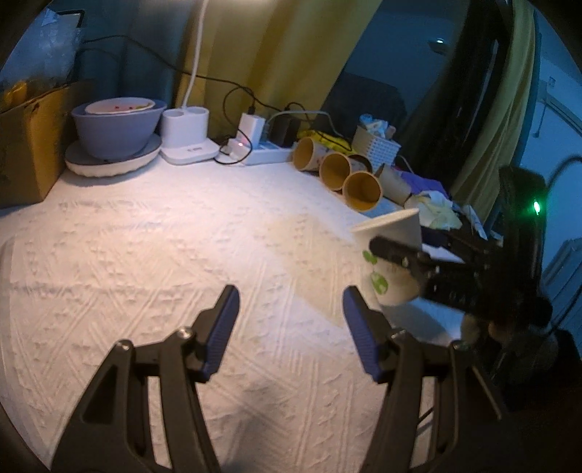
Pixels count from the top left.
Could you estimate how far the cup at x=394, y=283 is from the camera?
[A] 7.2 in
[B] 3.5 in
A
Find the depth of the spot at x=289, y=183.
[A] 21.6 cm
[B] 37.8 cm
B
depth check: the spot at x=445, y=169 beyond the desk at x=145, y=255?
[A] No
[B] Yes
B
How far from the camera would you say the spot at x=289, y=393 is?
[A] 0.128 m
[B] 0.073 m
A
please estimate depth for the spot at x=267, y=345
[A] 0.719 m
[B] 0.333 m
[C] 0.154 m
C
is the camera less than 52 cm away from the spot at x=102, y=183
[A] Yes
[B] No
A
